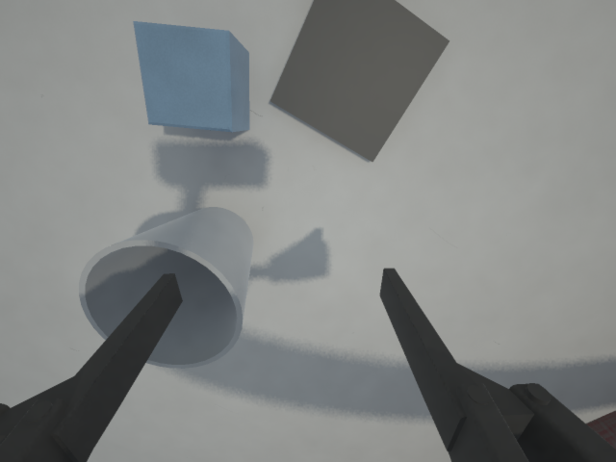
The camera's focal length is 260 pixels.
the tile located at [357, 69] or the cup located at [199, 288] farther away = the cup
the spot at pixel [31, 364] or the block located at [193, 77] farther away = the spot at pixel [31, 364]
the spot at pixel [189, 322] or the spot at pixel [13, 223] farther away = the spot at pixel [13, 223]
